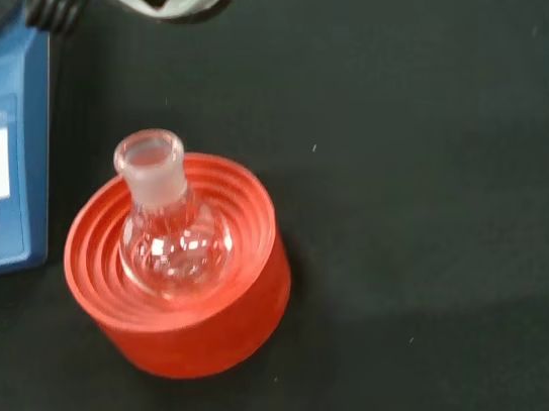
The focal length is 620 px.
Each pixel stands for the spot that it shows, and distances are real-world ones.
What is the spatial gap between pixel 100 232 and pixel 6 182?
0.071 m

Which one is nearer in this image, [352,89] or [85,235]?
[85,235]

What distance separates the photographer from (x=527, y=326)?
0.272m

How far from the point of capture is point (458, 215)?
313 mm

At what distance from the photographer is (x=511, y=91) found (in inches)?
14.20

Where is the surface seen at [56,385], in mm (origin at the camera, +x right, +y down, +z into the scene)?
(-100, 82, 287)

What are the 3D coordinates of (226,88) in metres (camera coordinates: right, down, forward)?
(-0.030, -0.075, 0.396)

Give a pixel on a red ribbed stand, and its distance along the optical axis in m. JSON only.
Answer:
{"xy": [188, 313], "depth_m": 0.250}

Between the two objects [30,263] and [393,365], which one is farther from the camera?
[30,263]

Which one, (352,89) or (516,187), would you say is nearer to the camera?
(516,187)

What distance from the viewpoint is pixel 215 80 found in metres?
0.403

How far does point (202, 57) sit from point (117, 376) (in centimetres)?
22.4

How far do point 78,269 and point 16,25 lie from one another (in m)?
0.181

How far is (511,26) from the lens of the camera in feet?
1.297

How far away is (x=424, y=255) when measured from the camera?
30.1 cm

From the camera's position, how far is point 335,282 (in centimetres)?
29.9

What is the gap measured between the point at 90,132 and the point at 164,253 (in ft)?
0.506

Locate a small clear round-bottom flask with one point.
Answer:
(171, 235)

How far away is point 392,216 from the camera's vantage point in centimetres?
31.8
